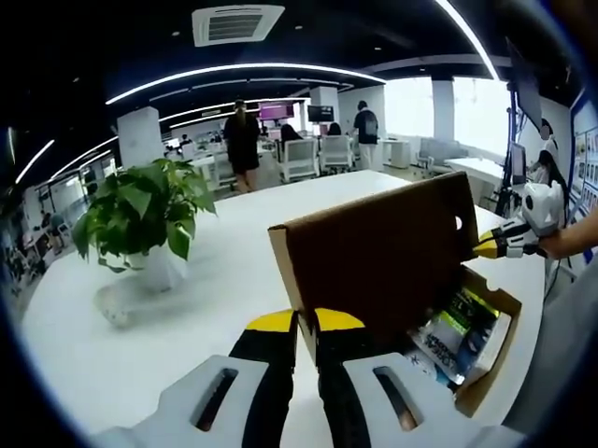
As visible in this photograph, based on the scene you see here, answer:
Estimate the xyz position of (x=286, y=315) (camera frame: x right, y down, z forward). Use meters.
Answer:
(-0.010, 0.050, 0.096)

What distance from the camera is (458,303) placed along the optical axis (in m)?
0.224

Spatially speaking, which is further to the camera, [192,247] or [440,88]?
[440,88]

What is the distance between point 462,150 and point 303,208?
14.846 ft

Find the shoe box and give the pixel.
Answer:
(486, 364)

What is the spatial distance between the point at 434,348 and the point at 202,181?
0.562m

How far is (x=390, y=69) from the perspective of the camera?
12.474 feet

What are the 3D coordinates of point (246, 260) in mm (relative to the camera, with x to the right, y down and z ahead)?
(-150, 97, 474)

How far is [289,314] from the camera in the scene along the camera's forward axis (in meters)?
0.099

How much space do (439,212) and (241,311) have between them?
0.366 meters

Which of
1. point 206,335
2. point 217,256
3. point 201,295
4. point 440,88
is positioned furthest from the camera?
point 440,88

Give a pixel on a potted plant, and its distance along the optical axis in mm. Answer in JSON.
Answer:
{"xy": [140, 210], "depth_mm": 217}

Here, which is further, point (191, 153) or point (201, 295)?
point (191, 153)

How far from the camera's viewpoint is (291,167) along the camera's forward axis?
2.611 metres

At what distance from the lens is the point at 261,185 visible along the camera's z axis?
294.3 cm

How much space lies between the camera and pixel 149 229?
27.7cm

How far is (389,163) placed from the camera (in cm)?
456.2

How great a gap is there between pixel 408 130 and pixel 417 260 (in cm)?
560.8

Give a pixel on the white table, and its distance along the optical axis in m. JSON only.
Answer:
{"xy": [168, 345], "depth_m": 0.241}

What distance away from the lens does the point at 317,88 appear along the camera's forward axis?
18.030 ft
